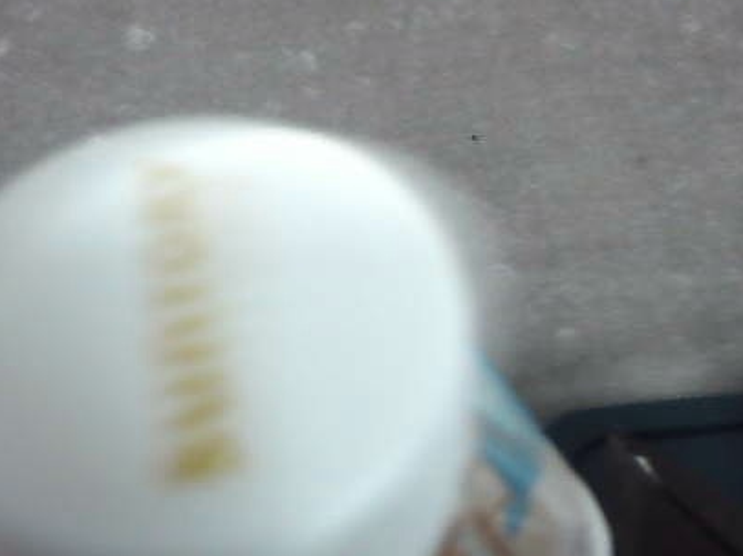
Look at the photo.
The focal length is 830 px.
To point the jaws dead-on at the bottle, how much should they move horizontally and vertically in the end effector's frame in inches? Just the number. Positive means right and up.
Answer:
(-0.5, +1.4)
